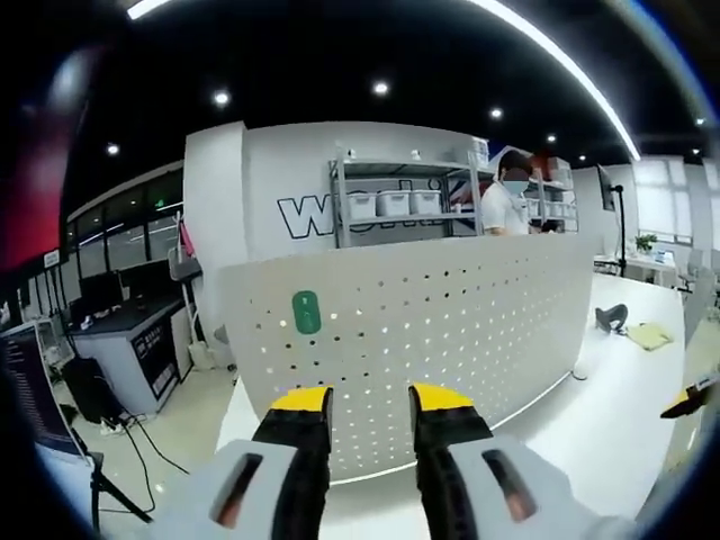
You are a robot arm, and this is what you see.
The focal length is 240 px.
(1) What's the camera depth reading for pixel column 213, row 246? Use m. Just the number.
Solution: 2.01
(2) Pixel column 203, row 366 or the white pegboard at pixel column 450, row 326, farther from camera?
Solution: pixel column 203, row 366
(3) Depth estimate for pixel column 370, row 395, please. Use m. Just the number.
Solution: 0.26
